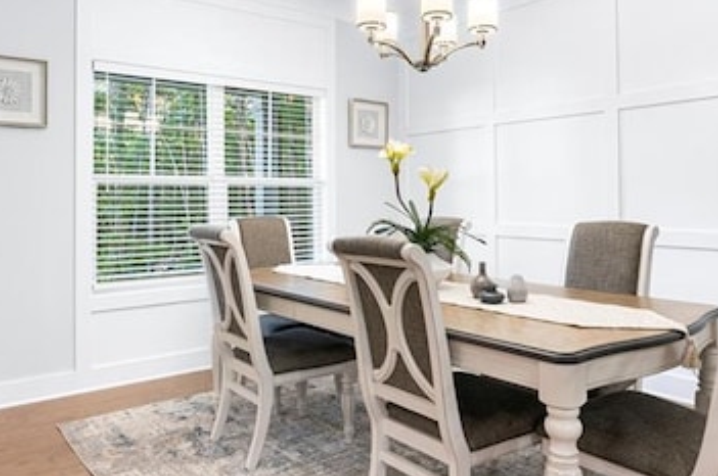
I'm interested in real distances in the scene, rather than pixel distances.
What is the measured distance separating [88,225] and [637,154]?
3354 mm

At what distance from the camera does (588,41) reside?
3.83 m

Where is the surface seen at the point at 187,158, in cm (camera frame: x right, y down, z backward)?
(-118, -55, -408)

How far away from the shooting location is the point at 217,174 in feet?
13.8

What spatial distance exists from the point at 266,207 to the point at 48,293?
1.62 metres

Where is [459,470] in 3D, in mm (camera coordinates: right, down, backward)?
(287, 668, -1791)

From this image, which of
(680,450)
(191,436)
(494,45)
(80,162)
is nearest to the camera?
(680,450)

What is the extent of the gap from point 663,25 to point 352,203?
8.27ft

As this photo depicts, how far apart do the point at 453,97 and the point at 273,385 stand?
297cm

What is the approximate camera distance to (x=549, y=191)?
4124 mm

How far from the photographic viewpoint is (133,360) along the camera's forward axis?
386cm

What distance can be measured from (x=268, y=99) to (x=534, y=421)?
325cm

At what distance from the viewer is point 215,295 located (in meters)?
2.88

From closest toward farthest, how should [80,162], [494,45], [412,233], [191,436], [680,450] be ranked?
[680,450]
[412,233]
[191,436]
[80,162]
[494,45]

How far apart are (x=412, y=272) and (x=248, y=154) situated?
292cm

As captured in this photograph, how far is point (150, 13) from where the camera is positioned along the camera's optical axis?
12.5 feet

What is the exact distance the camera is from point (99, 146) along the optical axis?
3.72 meters

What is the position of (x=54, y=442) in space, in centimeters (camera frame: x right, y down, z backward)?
(-145, 97, -290)

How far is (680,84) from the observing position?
3413 millimetres

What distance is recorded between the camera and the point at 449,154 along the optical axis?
4.82 meters

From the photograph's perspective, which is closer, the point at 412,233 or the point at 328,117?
the point at 412,233

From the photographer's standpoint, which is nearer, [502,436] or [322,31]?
[502,436]

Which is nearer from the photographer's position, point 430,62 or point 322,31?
point 430,62
